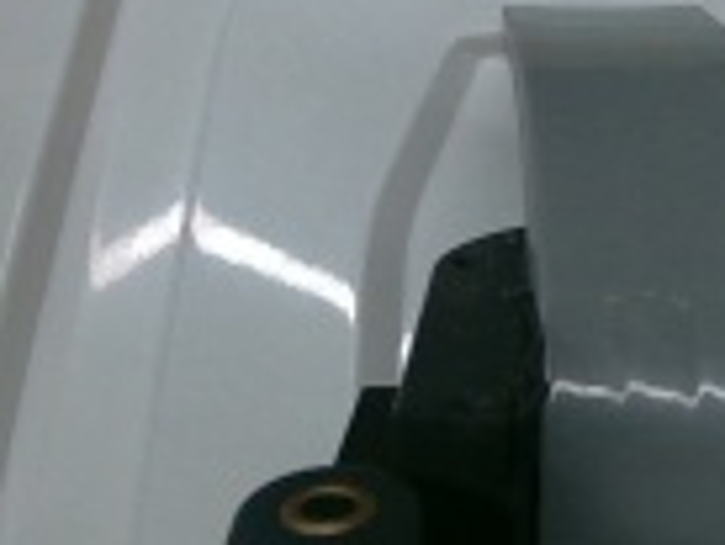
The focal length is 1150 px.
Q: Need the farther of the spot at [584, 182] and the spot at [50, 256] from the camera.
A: spot at [50, 256]
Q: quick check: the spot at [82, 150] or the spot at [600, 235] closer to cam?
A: spot at [600, 235]
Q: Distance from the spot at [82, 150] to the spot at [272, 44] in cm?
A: 3.8
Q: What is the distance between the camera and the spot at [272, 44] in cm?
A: 21.3
